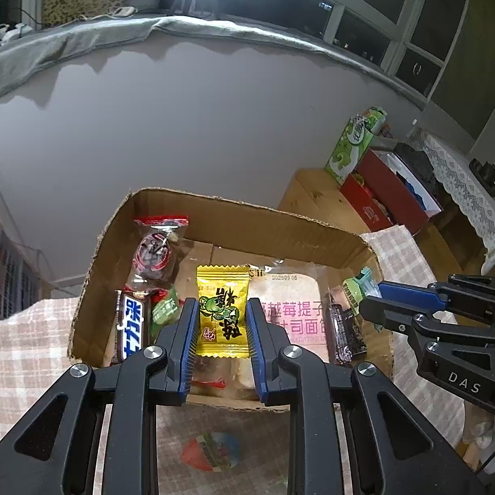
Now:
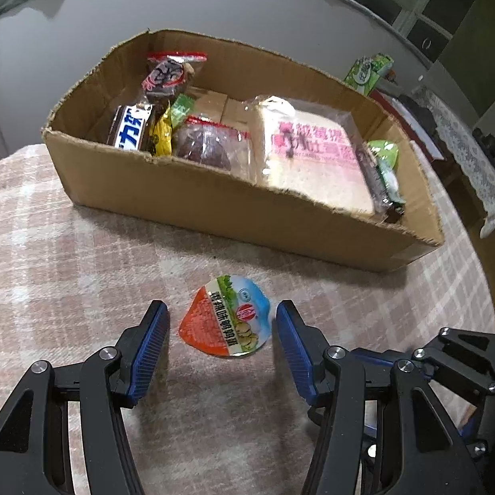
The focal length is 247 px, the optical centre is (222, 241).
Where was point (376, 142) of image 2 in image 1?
[350, 280]
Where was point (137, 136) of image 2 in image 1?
[139, 333]
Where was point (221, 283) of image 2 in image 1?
[206, 437]
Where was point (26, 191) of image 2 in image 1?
[55, 353]
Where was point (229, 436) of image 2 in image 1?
out of view
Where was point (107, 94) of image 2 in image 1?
[105, 280]
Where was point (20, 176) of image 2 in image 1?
[46, 337]
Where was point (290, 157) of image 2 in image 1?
hidden
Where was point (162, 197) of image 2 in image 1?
hidden
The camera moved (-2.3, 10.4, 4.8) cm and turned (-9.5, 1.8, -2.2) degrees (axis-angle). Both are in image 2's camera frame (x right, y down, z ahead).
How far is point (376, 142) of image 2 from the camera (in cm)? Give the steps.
In image 1: (350, 280)
Lens distortion: too large to triangulate
Depth ~ 19.3 cm
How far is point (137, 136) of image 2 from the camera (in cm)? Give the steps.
In image 1: (139, 333)
Lens distortion: too large to triangulate
Depth ~ 13.6 cm
